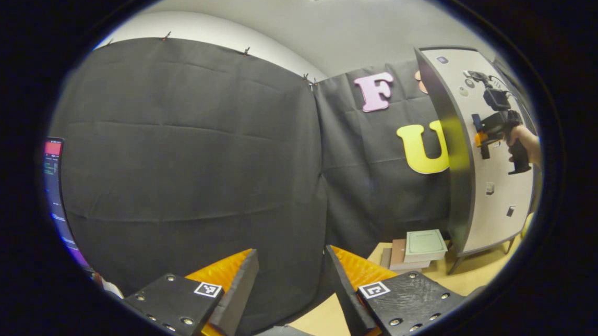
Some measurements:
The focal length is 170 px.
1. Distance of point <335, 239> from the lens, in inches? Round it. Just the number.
42
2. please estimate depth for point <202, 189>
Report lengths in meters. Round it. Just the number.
0.56
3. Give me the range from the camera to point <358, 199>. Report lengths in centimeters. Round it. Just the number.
98
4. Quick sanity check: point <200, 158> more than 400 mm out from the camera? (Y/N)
Y
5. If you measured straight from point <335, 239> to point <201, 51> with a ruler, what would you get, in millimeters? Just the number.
1576
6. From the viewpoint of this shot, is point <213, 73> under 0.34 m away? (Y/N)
N
